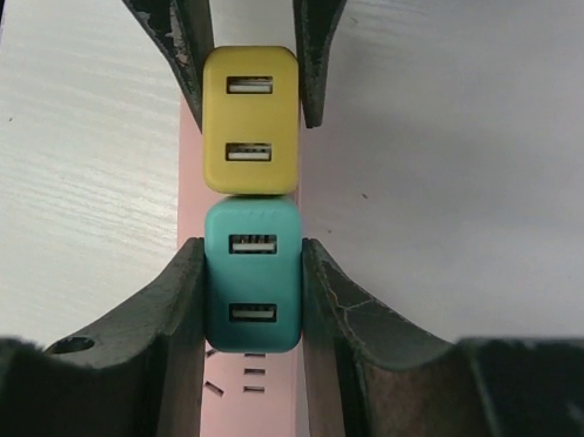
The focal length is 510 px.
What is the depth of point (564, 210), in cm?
19.9
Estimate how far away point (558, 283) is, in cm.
20.1
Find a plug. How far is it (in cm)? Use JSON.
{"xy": [249, 73], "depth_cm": 13.5}
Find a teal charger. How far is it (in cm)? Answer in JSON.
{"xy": [253, 241], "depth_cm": 13.1}
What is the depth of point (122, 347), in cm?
7.2
